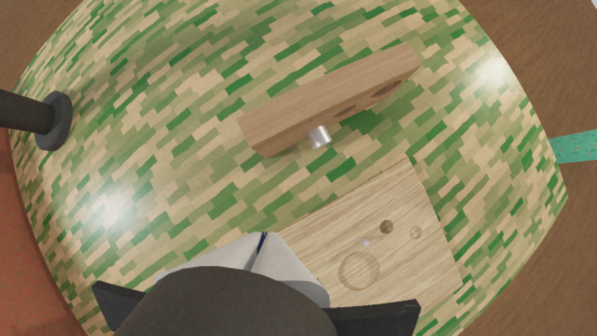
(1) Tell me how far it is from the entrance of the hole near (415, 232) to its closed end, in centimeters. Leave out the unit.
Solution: 0.3
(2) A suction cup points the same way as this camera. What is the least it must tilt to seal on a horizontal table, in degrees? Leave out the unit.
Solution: 3
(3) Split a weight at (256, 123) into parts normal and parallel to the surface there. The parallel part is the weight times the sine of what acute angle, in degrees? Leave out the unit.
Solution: 0
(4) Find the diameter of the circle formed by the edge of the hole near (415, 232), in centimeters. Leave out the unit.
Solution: 1.5
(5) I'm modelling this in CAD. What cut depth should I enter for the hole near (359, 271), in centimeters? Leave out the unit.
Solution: 0.5
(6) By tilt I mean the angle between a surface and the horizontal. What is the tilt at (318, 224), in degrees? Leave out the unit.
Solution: 0
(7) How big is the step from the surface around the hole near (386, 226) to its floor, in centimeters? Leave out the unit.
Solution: 0.7
